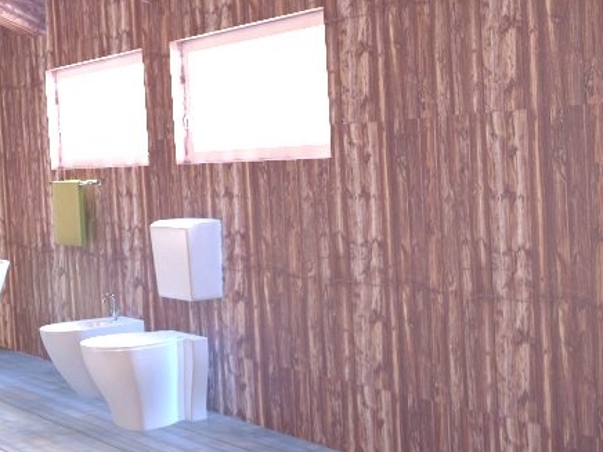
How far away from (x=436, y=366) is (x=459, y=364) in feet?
0.41

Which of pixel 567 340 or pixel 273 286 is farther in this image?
pixel 273 286

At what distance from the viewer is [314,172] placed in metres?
4.91

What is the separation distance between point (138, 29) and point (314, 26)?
1.42m

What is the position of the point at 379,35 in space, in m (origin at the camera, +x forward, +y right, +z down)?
(4.50, 0.28, -0.69)

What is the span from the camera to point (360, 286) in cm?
472

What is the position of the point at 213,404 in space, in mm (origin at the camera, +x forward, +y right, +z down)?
(5734, -412, 835)

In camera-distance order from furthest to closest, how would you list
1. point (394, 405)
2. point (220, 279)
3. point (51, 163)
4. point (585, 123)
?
point (51, 163) → point (220, 279) → point (394, 405) → point (585, 123)

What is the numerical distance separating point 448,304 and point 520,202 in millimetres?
506

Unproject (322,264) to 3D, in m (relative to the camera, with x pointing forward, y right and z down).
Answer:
(4.91, 0.08, 0.15)

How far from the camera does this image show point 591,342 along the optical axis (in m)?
3.80

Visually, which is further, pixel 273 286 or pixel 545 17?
pixel 273 286

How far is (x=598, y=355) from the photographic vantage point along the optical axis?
12.4 ft

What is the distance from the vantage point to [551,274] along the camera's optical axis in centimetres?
391

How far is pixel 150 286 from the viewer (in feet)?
20.3

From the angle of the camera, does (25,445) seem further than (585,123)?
Yes

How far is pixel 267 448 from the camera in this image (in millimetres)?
4999

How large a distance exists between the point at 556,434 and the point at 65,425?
248 cm

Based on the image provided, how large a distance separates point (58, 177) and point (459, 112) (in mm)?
3448

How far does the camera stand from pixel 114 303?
6315mm

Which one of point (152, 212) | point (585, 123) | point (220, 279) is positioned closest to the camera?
point (585, 123)

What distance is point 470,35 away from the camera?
4116 millimetres

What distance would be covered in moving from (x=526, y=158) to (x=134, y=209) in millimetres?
2769
